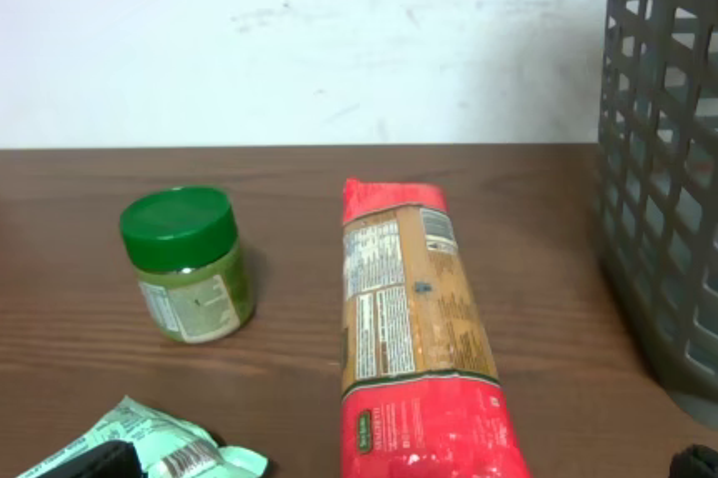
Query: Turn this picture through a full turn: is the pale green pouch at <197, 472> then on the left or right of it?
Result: left
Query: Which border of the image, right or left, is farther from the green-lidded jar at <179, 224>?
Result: right
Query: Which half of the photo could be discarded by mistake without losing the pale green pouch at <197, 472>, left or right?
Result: right
